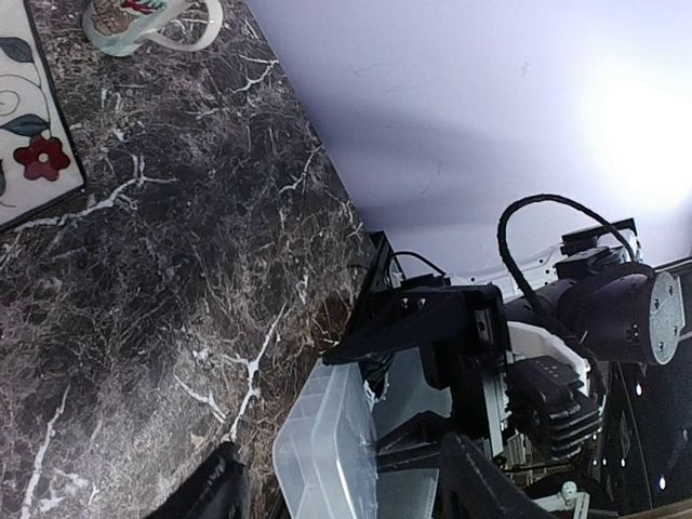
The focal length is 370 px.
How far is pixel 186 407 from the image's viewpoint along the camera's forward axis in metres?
0.287

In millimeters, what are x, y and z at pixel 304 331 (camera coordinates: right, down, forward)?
(-41, 90, 468)

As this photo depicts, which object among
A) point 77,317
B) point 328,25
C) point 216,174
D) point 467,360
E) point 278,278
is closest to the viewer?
point 467,360

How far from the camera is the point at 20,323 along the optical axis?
182mm

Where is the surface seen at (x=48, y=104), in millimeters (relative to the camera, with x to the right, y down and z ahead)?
(-222, -121, 208)

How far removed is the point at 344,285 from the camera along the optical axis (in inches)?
23.21

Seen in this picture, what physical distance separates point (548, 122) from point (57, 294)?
0.746 m

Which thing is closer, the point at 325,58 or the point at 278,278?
the point at 278,278

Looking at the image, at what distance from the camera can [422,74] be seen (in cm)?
60.4

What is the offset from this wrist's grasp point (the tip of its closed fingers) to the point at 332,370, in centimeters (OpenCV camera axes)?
(-0.5, 0.2, 9.2)

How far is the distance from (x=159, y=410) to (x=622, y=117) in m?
0.822

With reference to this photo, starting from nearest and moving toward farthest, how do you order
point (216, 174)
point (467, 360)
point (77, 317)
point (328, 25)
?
point (467, 360) < point (77, 317) < point (216, 174) < point (328, 25)

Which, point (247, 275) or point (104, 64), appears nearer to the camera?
point (104, 64)

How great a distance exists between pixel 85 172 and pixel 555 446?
353mm

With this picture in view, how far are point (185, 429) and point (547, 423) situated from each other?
0.909ft

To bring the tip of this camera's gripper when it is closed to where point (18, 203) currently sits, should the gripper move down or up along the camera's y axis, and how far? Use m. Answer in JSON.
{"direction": "up", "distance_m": 0.093}

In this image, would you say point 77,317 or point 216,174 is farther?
point 216,174

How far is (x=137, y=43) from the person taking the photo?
287 millimetres

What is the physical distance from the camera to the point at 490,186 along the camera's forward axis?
68.1 cm

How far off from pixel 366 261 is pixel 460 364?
48.5 cm

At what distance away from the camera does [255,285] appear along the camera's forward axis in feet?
1.348

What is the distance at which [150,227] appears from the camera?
30.3 centimetres

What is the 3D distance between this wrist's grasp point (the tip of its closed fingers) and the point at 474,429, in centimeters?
14.6

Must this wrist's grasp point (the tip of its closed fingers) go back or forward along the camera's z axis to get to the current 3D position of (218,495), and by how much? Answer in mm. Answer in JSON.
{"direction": "back", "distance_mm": 29}

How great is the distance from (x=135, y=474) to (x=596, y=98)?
83.2 centimetres

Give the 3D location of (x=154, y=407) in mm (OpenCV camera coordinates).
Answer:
(-147, 118, 259)

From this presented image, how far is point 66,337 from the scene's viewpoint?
0.212 metres
